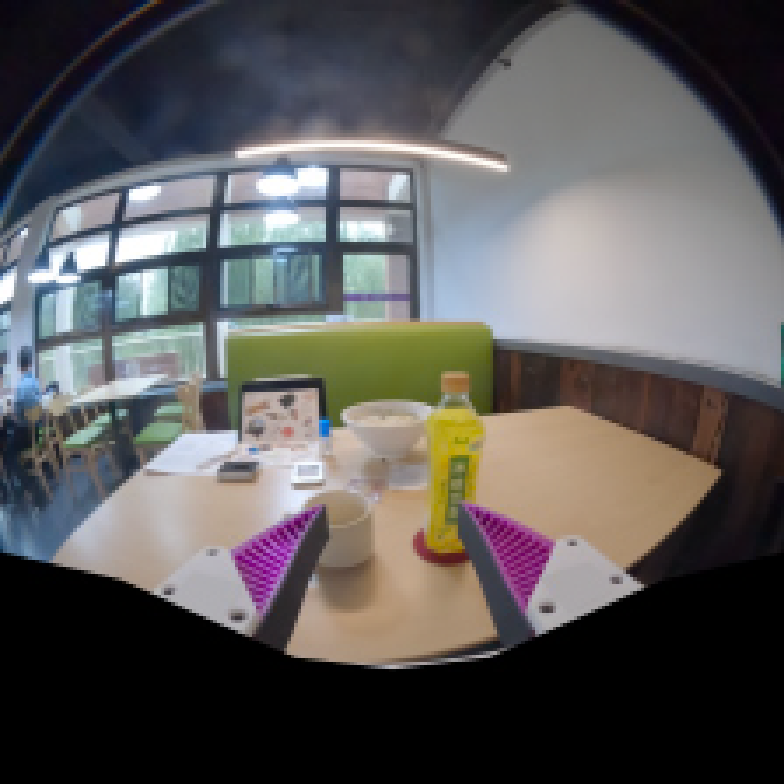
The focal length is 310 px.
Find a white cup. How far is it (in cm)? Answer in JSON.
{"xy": [344, 530], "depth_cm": 30.4}
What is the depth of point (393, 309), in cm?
329.3
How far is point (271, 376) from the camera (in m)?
1.36
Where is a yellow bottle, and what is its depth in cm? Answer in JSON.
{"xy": [449, 467], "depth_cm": 29.6}
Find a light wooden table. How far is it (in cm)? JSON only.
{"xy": [579, 474], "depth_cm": 53.0}
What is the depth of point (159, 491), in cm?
44.5
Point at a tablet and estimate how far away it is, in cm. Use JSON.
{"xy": [281, 414], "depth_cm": 79.4}
